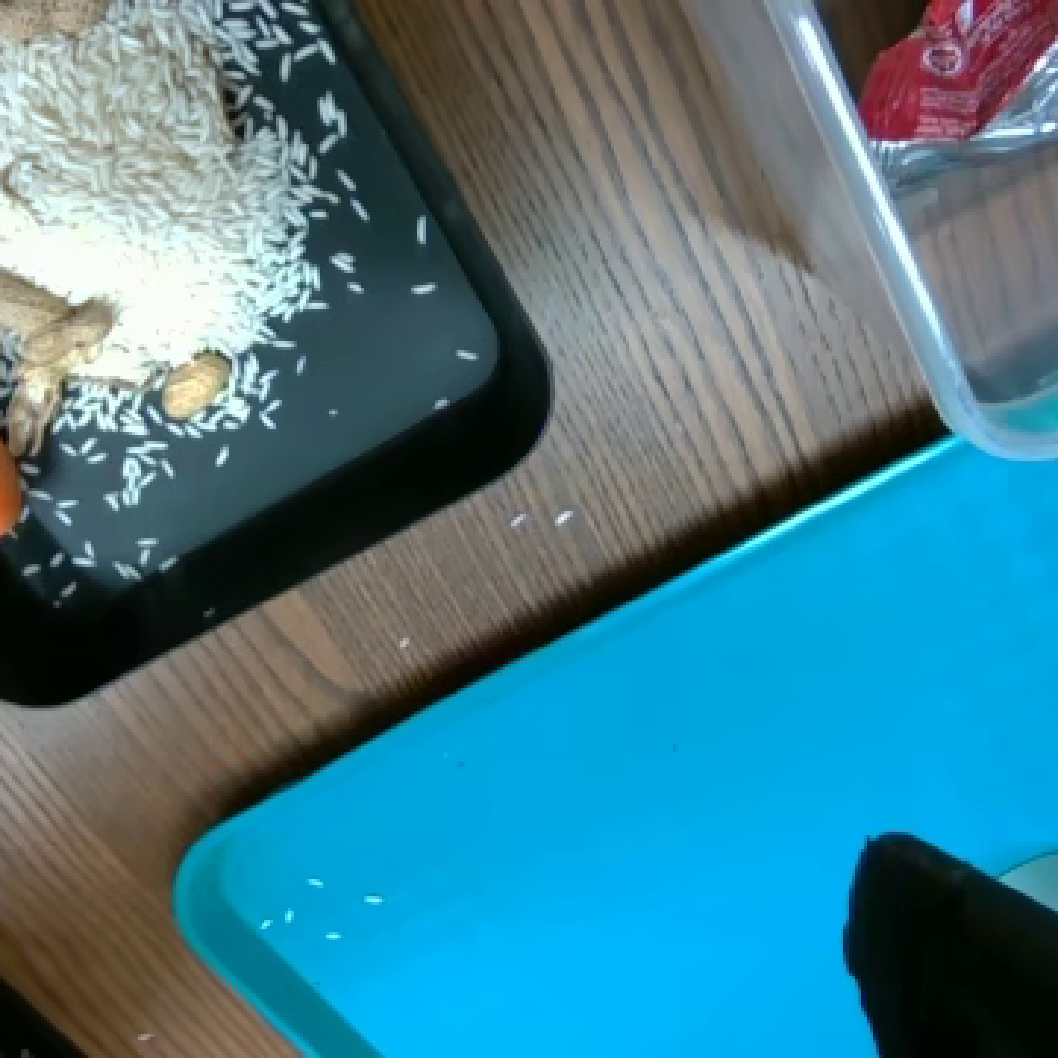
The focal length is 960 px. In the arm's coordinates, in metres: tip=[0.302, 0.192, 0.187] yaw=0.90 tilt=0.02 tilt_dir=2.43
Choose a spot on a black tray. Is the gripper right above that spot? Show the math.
Black tray: pixel (407, 421)
Spot straight below the gripper: (398, 359)
Error right in the picture ≈ 0.002 m
Error up in the picture ≈ -0.019 m
Picture right, in the arm's axes = (cos(yaw), sin(yaw)) = (cos(0.90), sin(0.90)) = (0.622, 0.783)
Picture up, in the arm's axes = (-sin(yaw), cos(yaw)) = (-0.783, 0.622)
Move = error right * picture right + error up * picture up = 0.002 * (0.622, 0.783) + (-0.019) * (-0.783, 0.622) = (0.016, -0.010) m
Goal = tip + move = (0.302, 0.192) + (0.016, -0.010) = (0.318, 0.182) m
Length of the move = sqrt(0.016^2 + (-0.010)^2) = 0.019 m
Lined up (within 0.02 m)? 0.019 < 0.02, so yes
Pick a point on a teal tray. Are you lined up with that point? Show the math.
Teal tray: pixel (1000, 662)
Spot straight below the gripper: (398, 359)
Error right in the picture ≈ 0.199 m
Error up in the picture ≈ -0.098 m
Picture right, in the arm's axes = (cos(yaw), sin(yaw)) = (cos(0.90), sin(0.90)) = (0.622, 0.783)
Picture up, in the arm's axes = (-sin(yaw), cos(yaw)) = (-0.783, 0.622)
Move = error right * picture right + error up * picture up = 0.199 * (0.622, 0.783) + (-0.098) * (-0.783, 0.622) = (0.201, 0.095) m
Goal = tip + move = (0.302, 0.192) + (0.201, 0.095) = (0.503, 0.287) m
Length of the move = sqrt(0.201^2 + 0.095^2) = 0.222 m
Lined up (within 0.02 m)? 0.222 >= 0.02, so no
